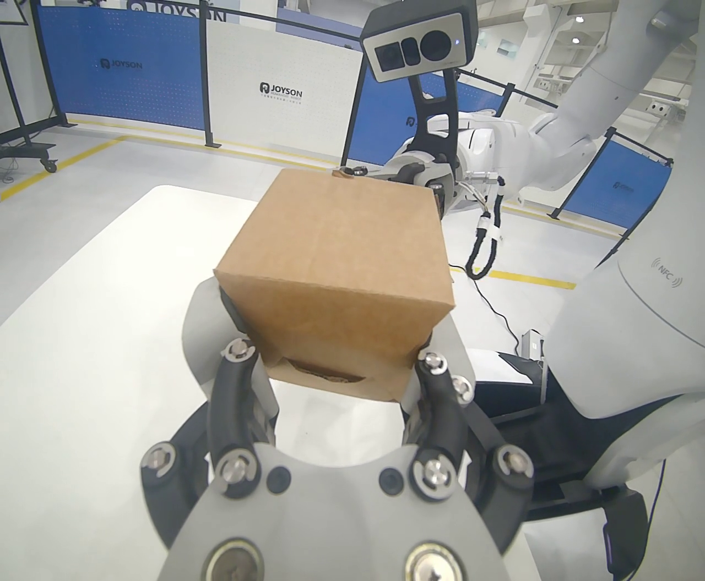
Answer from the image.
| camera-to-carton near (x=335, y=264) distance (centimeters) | 8.7 |
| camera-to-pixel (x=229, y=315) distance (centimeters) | 9.4 |
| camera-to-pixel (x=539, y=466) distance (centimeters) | 56.8 |
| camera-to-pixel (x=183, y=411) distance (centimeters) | 26.6 |
